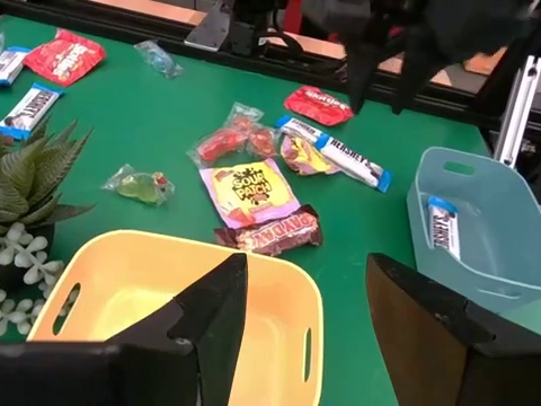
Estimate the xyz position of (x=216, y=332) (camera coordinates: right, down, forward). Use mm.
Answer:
(-10, 25, 69)

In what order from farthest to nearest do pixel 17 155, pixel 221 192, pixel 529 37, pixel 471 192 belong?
1. pixel 529 37
2. pixel 471 192
3. pixel 221 192
4. pixel 17 155

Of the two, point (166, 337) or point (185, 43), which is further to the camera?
point (185, 43)

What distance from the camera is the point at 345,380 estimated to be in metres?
0.255

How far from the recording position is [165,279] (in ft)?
0.847

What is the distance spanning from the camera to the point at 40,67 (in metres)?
0.433

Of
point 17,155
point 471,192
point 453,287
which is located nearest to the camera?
point 17,155

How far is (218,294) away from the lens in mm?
75

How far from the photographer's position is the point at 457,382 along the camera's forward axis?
61 mm

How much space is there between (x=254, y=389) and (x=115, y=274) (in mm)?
121

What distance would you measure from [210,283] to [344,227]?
28.6 cm

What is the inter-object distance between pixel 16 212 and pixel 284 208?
0.218 meters

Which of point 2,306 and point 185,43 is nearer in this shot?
point 2,306

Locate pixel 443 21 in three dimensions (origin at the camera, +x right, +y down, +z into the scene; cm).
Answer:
(12.3, -12.9, 26.3)

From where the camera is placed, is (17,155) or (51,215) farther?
(51,215)

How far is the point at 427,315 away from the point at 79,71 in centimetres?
49.3

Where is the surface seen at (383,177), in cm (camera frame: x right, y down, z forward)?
(12.7, -2.8, 41.3)

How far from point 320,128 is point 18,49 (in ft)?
1.285

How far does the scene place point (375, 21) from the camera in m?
0.271

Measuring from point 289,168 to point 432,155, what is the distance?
0.146 meters

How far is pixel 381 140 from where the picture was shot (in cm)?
46.7

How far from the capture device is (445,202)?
39.1 centimetres

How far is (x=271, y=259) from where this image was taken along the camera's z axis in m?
0.240
